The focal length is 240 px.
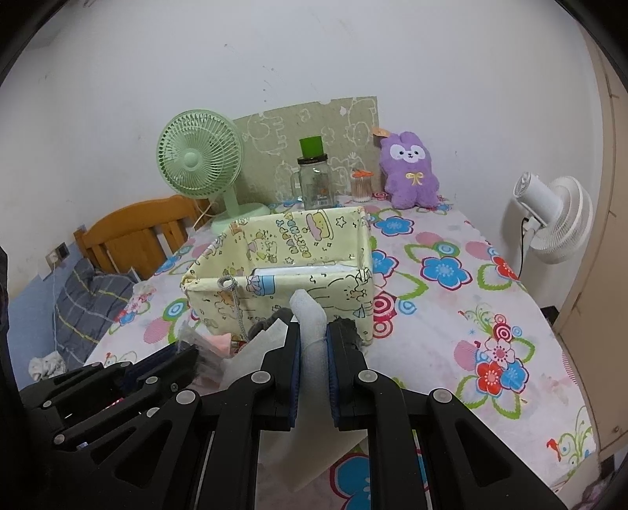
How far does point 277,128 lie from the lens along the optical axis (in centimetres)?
59.6

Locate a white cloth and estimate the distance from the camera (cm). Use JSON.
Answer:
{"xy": [310, 314], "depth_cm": 11.6}

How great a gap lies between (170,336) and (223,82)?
2.222 feet

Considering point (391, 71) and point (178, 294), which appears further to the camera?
point (391, 71)

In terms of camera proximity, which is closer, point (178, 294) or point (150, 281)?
point (178, 294)

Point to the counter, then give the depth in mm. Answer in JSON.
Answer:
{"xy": [451, 314], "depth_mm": 256}

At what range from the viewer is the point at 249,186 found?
2.313ft

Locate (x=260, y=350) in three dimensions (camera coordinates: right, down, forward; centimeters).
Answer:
(-3.1, 4.8, 13.4)

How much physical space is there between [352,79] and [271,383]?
0.698 metres

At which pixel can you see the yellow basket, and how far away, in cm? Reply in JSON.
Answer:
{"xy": [275, 251], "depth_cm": 36.3}

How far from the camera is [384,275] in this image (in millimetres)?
344

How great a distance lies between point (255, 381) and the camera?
74 millimetres

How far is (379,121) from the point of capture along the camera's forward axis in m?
0.553

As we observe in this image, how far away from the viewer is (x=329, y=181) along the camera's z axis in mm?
542

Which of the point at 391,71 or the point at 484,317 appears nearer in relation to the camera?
the point at 484,317

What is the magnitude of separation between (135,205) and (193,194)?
0.457m

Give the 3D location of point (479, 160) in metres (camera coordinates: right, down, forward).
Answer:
(0.513, -0.333, 0.555)

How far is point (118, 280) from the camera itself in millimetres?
804

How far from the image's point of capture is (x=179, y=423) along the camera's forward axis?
0.051 metres

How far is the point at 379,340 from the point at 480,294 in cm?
16.1
